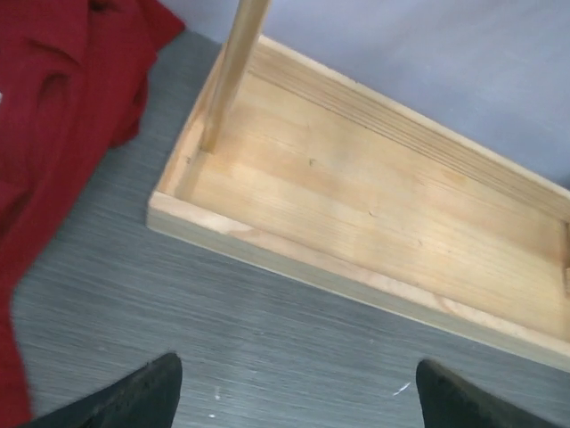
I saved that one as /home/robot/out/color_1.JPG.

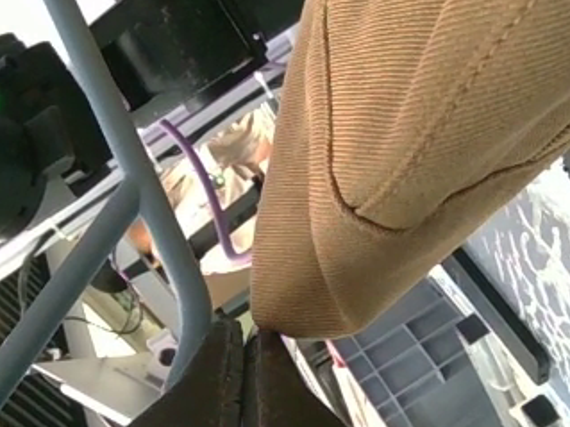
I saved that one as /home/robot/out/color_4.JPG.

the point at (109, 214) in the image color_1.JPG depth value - 32.7 cm.
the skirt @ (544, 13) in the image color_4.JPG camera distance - 10.0 cm.
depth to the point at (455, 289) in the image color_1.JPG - 42.3 cm.
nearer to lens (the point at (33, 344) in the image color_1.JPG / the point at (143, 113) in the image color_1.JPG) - The point at (33, 344) in the image color_1.JPG.
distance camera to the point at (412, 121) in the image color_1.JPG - 41.8 cm.
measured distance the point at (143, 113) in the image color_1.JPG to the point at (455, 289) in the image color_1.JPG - 37.1 cm.
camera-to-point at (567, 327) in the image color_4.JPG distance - 50.7 cm.
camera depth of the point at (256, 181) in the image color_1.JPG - 36.7 cm.
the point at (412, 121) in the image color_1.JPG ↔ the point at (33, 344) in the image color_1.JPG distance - 40.5 cm.
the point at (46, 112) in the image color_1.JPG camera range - 30.5 cm.
